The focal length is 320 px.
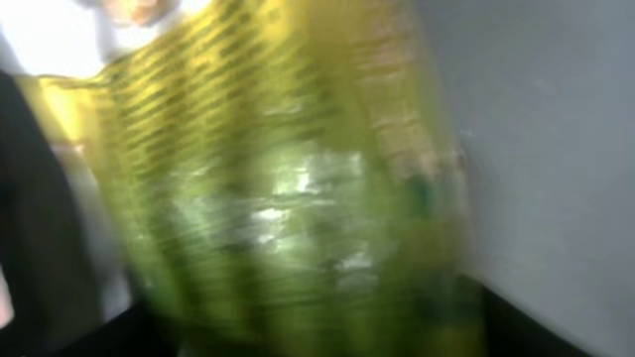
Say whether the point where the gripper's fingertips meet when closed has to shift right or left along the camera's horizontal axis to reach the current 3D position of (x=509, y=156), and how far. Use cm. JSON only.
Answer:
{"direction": "right", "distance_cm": 5.7}

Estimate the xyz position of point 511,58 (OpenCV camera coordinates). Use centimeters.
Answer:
(5.3, -3.4, 8.8)

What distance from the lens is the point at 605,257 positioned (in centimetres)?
10.0

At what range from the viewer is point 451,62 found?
0.088 meters

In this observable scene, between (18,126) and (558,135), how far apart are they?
0.146m

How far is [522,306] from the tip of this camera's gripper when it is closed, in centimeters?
6.7

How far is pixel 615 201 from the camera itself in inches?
3.80

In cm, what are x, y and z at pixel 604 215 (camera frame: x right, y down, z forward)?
(8.7, 1.1, 9.7)

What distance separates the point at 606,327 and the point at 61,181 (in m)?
0.172

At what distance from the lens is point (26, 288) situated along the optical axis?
0.272 feet

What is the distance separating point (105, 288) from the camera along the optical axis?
9.6 cm

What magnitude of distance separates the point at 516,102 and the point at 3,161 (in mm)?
136

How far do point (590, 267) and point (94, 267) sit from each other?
15.2cm

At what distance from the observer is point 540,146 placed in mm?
93

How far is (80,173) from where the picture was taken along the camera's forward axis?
3.50 inches

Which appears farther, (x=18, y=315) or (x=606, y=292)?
(x=606, y=292)

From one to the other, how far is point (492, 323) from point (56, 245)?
11.4 cm

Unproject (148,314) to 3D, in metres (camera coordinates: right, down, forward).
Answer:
(-0.038, 0.030, 0.072)

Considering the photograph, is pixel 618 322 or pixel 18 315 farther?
pixel 618 322

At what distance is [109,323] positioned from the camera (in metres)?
0.066

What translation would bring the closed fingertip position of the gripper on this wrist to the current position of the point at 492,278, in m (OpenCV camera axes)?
(0.056, -0.003, 0.005)

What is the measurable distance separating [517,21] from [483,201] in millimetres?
51

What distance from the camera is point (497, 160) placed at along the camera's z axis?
9.4 cm
